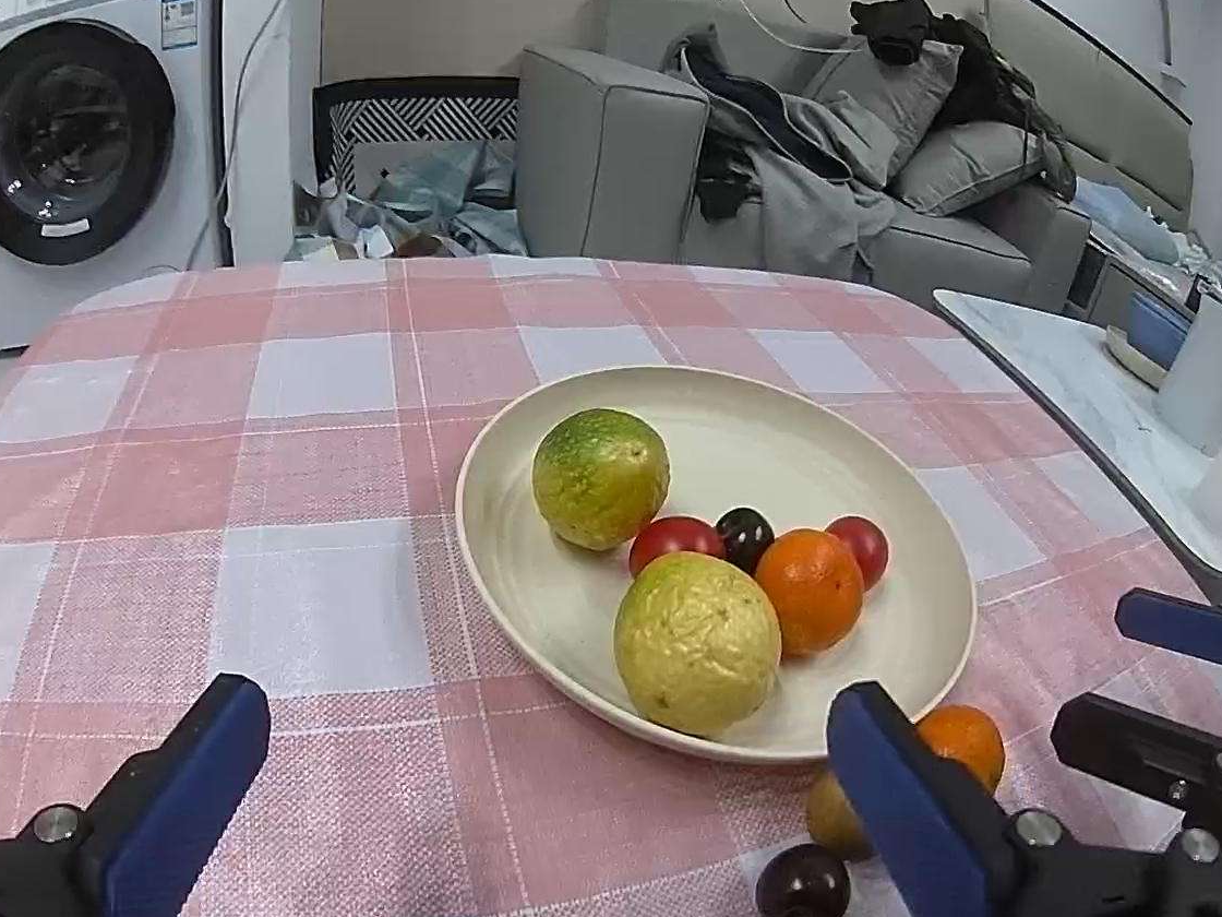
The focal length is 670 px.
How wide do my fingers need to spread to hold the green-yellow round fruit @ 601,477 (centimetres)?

~4.7 centimetres

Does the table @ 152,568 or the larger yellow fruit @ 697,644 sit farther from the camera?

The table

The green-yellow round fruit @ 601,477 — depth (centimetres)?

~21.1 centimetres

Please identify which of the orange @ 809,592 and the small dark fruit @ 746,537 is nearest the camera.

The orange

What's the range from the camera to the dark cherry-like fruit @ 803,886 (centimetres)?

~13.7 centimetres

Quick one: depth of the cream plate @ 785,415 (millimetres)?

~301 millimetres

